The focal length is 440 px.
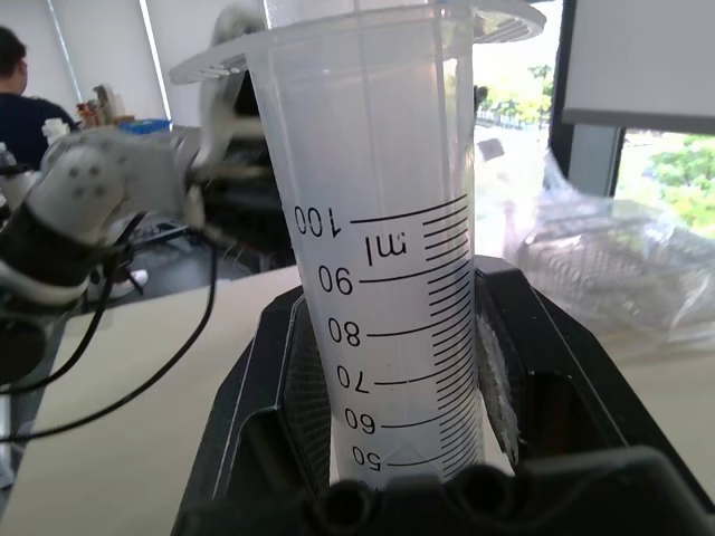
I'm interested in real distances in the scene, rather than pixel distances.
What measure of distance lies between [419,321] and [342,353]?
0.59 inches

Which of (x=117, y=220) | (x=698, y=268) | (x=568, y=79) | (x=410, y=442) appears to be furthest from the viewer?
(x=568, y=79)

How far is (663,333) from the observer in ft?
1.24

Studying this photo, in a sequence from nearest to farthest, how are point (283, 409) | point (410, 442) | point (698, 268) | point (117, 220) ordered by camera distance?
point (283, 409) < point (410, 442) < point (117, 220) < point (698, 268)

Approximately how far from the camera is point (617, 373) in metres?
0.06

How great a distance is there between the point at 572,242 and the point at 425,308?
18.13 inches

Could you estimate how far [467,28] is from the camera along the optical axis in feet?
0.21

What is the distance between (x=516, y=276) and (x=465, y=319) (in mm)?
12

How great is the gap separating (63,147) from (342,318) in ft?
0.85

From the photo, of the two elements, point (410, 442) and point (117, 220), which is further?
point (117, 220)

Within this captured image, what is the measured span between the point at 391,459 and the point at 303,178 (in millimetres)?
56

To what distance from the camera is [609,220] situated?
49.3 cm

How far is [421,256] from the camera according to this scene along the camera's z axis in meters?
0.07

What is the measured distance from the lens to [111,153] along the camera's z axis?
0.834ft

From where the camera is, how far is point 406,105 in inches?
2.48

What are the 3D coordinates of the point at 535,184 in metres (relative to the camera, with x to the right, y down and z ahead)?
(0.224, -0.101, 0.533)

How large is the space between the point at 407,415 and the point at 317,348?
0.02 m

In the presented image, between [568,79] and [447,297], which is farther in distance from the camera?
[568,79]

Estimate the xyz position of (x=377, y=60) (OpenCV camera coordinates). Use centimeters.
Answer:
(0.4, -2.9, 6.1)

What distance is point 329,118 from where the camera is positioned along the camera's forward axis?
0.06m

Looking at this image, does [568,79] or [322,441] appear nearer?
[322,441]

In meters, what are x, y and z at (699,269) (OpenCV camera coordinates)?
(0.321, 0.002, 0.401)

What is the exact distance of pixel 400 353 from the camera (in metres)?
0.07
